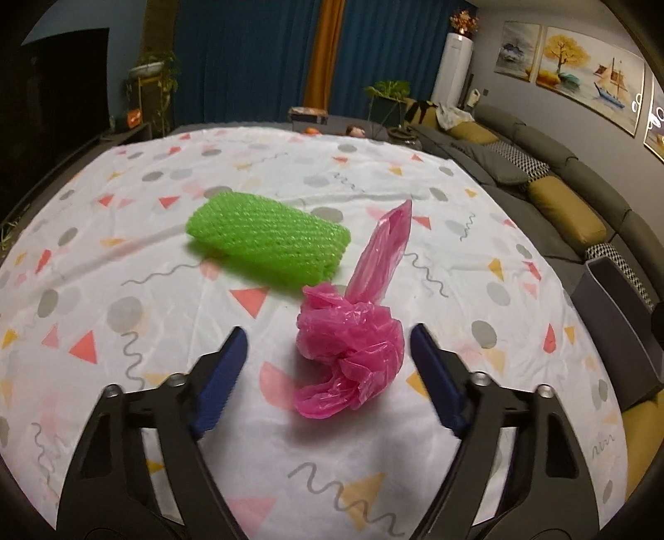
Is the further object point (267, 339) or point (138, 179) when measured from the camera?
point (138, 179)

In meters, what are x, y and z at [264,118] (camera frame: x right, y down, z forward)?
(-0.785, -1.773, 2.629)

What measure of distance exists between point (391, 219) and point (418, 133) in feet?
7.715

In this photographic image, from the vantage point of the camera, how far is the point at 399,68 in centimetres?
234.6

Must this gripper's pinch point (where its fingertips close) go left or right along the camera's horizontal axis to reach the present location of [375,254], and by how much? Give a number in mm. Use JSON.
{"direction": "right", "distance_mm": 24}

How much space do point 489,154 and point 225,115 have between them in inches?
111.59

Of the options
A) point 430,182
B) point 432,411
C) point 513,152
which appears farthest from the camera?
point 513,152

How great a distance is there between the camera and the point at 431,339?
0.321 ft

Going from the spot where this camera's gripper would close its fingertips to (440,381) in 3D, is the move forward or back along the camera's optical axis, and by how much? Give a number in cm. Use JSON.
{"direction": "back", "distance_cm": 5.2}

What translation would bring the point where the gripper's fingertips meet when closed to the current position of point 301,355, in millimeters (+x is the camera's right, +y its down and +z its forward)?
(-16, 19, 11)

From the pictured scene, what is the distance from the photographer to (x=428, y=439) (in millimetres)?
111

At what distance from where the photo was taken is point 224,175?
0.283 m

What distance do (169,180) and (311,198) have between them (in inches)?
7.36

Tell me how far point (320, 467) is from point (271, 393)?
49 mm

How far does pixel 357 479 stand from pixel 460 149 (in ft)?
7.059

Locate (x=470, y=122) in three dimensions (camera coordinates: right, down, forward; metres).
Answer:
(1.407, -1.419, 1.943)

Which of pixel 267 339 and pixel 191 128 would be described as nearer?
pixel 267 339

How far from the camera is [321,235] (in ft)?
0.553

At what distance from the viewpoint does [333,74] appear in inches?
93.41

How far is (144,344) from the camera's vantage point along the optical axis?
0.122 meters

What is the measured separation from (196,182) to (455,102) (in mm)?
3334

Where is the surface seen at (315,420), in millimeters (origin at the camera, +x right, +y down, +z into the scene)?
(-7, 82, 115)

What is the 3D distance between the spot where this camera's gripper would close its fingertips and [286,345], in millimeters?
32

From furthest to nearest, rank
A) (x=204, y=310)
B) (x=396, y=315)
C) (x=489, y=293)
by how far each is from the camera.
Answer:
(x=489, y=293), (x=396, y=315), (x=204, y=310)

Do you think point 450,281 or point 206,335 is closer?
point 206,335

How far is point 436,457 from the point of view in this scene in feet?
0.336

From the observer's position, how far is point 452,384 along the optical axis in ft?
0.235
